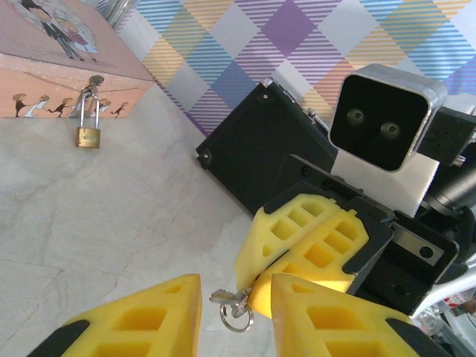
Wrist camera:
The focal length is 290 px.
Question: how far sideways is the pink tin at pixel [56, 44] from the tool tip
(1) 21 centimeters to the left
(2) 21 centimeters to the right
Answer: (1)

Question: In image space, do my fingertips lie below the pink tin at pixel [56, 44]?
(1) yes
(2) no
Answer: (1)

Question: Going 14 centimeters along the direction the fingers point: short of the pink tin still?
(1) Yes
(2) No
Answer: (1)

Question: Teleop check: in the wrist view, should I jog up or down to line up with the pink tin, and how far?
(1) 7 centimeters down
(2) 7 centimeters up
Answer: (2)

